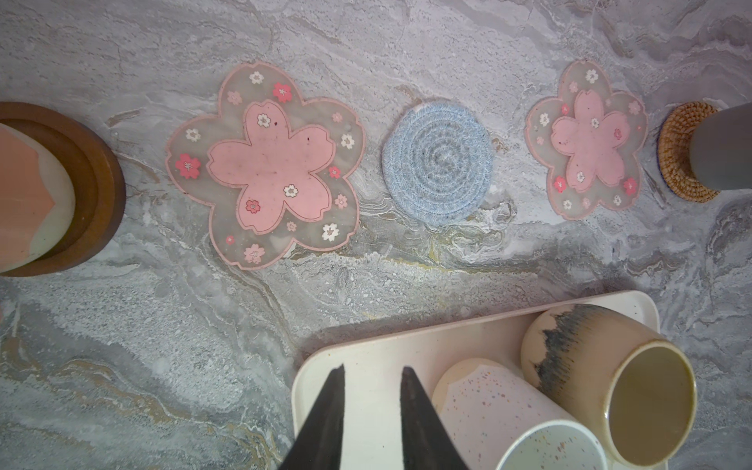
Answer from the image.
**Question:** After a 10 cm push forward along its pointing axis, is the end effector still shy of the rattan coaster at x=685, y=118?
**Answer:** Yes.

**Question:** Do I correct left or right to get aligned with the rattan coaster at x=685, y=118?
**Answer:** Right.

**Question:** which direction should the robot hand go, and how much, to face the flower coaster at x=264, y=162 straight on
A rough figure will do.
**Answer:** Left by 9 cm; up by 4 cm.

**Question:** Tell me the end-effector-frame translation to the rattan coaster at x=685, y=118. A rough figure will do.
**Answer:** Right by 36 cm; up by 6 cm; forward by 26 cm.

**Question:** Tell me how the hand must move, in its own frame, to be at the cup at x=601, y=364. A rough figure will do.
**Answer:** Right by 16 cm; down by 7 cm; forward by 6 cm.

